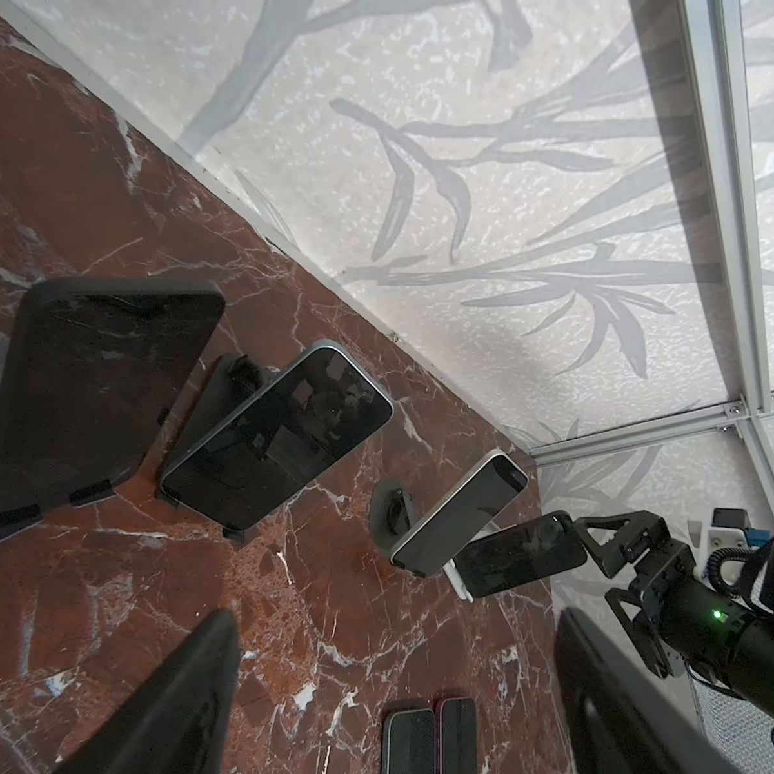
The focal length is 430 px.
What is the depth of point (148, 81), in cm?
36.5
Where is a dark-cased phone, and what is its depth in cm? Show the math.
Pixel: (492, 485)
Opposite edges: (405, 568), (514, 463)
Apparent span = √((514 - 405)² + (568 - 463)²) = 151 px
Physical span ≈ 14.5 cm
Distance from the camera = focal length × physical span / apparent span = 430 × 14.5 / 151 = 41.3 cm
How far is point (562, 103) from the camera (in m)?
0.374
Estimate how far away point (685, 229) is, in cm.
47.7
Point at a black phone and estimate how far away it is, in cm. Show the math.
Pixel: (535, 549)
Opposite edges: (509, 527), (529, 582)
Apparent span = √((529 - 509)² + (582 - 527)²) = 59 px
Physical span ≈ 7.2 cm
Distance from the camera = focal length × physical span / apparent span = 430 × 7.2 / 59 = 52.5 cm
